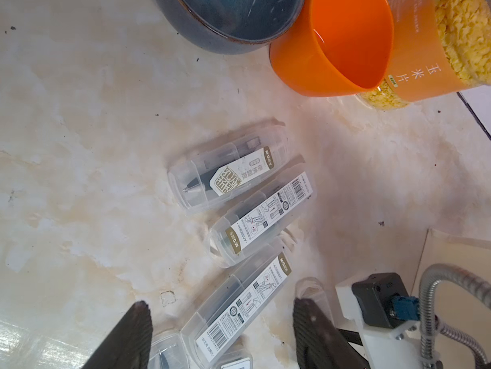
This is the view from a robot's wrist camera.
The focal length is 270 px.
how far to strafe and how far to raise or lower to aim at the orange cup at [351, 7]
14.0 cm right, 10.1 cm up
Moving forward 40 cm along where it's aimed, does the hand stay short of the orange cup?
No
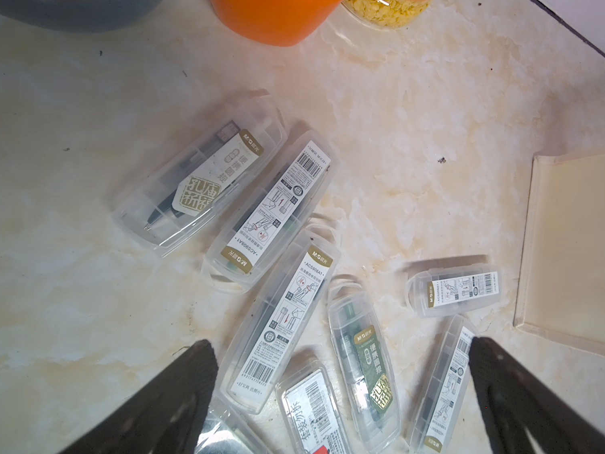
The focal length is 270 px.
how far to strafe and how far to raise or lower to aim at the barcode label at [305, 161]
2.8 cm left, 1.7 cm up
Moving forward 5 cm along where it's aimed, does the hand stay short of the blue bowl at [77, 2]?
Yes
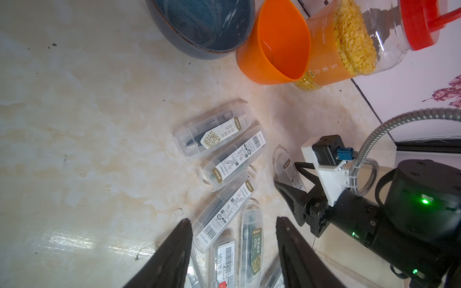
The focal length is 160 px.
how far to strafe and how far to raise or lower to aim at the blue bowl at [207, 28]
3.8 cm left, 11.7 cm up
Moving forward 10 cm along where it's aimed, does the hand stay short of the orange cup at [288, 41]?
Yes
